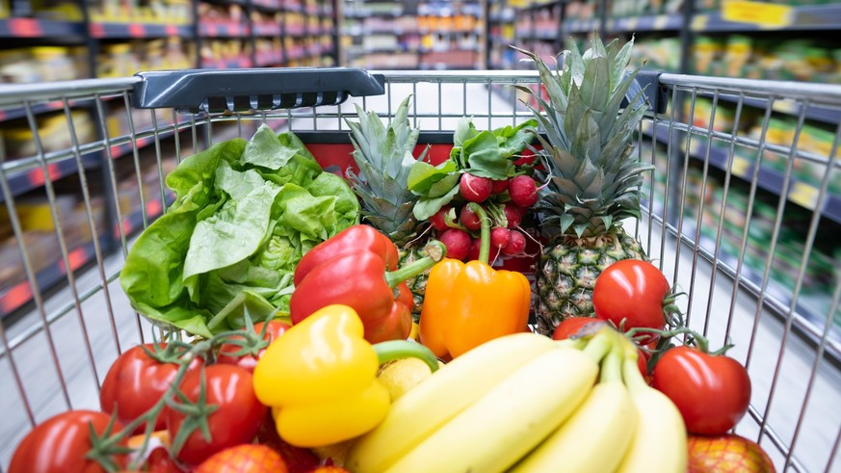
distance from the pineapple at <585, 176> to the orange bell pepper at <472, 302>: 153 millimeters
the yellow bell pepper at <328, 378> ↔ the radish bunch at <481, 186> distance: 282 millimeters
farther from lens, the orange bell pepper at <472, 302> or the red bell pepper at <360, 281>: the orange bell pepper
